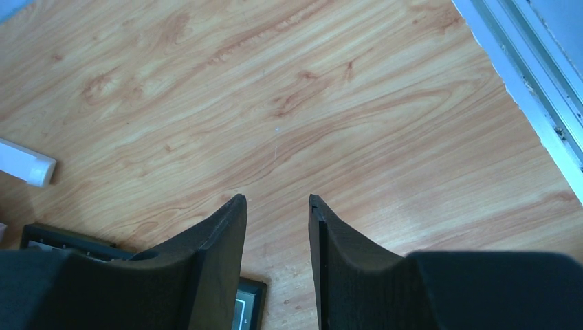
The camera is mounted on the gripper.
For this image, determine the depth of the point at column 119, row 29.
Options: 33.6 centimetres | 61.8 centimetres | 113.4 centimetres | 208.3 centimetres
33.6 centimetres
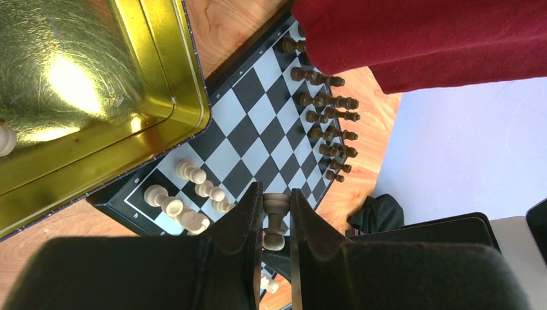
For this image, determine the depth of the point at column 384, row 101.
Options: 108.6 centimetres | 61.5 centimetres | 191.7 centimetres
61.5 centimetres
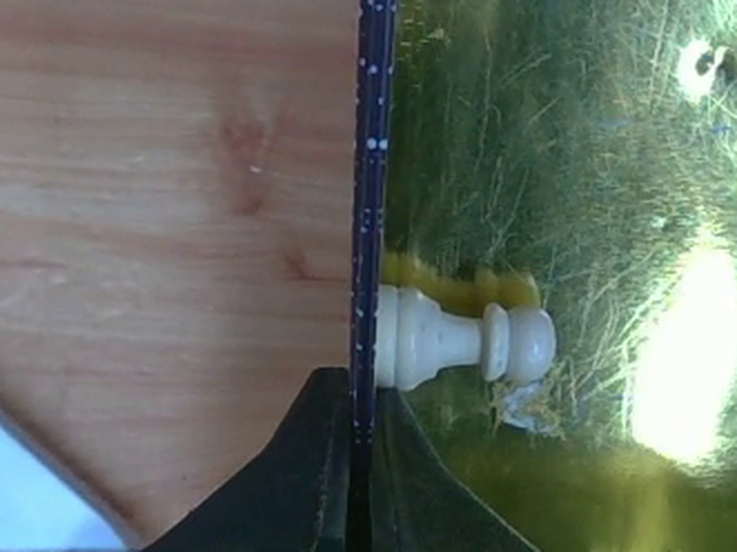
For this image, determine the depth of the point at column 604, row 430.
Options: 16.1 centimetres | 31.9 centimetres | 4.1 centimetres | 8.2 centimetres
16.1 centimetres
